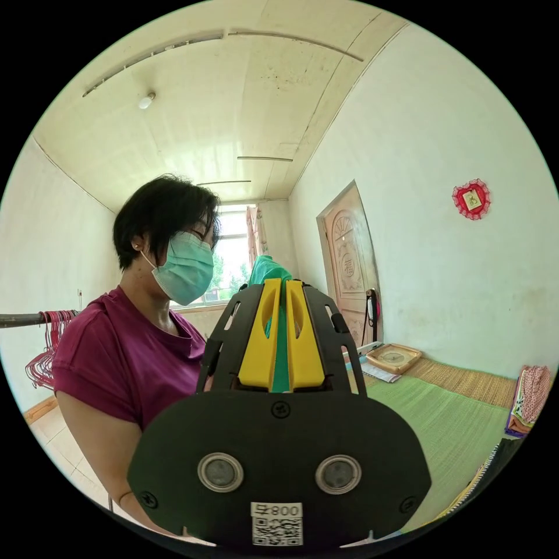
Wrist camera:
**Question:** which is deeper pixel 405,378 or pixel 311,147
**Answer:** pixel 311,147

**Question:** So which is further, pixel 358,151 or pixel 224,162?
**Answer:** pixel 224,162

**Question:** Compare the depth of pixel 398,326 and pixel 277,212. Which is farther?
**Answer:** pixel 277,212

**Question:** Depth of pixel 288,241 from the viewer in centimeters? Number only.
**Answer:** 318

